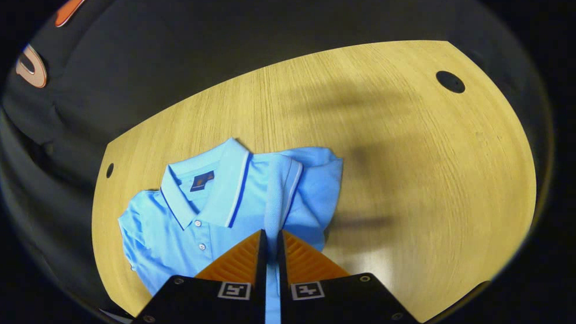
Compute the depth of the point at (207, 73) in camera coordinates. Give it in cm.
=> ~27.1cm
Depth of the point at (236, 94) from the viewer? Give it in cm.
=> ~28.2cm
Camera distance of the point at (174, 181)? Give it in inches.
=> ~9.4in
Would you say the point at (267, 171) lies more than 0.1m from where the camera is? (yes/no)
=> Yes
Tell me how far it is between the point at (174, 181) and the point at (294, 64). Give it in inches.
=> ~11.1in
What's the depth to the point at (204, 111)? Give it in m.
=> ~0.291m
